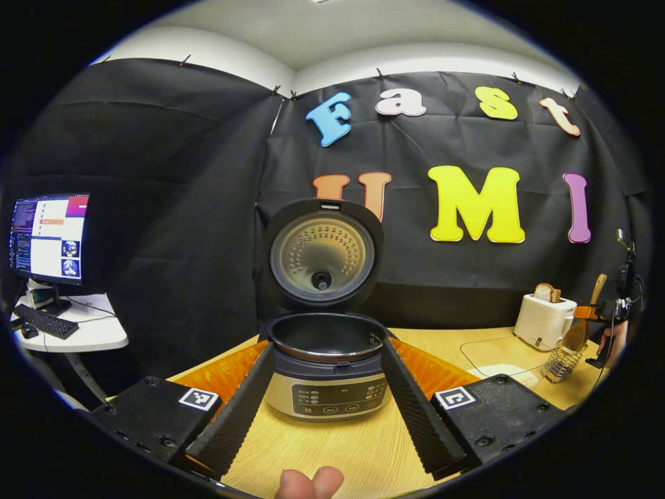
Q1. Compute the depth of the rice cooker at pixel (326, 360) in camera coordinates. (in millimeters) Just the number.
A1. 244

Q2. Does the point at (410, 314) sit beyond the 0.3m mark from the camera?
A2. Yes.

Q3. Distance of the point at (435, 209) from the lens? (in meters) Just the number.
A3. 0.660

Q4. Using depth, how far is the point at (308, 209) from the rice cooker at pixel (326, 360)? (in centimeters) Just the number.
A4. 25.9

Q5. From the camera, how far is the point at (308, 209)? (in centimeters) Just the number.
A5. 35.3

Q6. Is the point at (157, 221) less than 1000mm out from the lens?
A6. Yes.

